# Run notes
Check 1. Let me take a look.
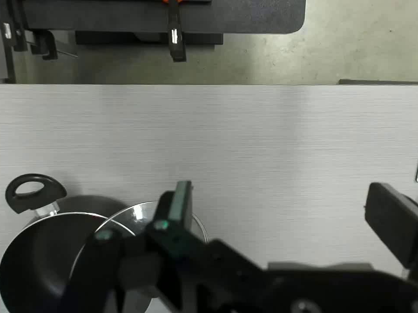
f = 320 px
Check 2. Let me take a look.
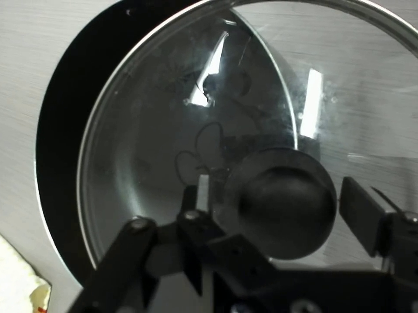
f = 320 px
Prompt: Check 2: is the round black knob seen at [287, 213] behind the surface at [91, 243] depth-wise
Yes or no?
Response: no

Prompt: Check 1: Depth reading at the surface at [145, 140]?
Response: 0.575 m

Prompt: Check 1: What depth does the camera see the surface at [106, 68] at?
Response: 1.360 m

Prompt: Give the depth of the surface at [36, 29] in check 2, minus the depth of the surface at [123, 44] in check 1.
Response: -0.862 m

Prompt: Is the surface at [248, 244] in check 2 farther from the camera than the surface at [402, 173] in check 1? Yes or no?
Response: no

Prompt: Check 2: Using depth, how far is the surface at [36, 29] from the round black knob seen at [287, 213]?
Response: 0.491 m

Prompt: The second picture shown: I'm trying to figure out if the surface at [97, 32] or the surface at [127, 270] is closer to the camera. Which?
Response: the surface at [127, 270]

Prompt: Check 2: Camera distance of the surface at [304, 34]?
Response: 0.274 m

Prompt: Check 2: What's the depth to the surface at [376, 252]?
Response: 0.133 m

